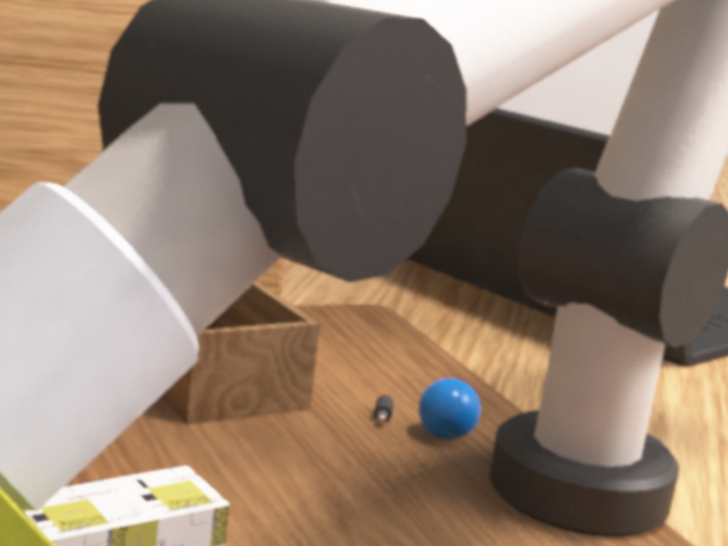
Question: Is it more than 0.47 metres from the camera to the point at [711, 379]? Return a boolean.
Answer: true

Question: When you look at this photo, can you tell me which of the two, the point at [65, 492] or the point at [635, 120], is positioned farther away from the camera that took it?
Answer: point at [635, 120]

Question: What depth does the camera see the ball at [450, 409] at? [m] Leave out the unit.
Answer: 0.783

Question: The ball at [450, 409] from the point at [65, 492], distance? [m] Leave out the unit.
Answer: 0.284

Question: For this image, determine the depth of the point at [262, 338]. [m] Leave out the unit.
Answer: 0.784

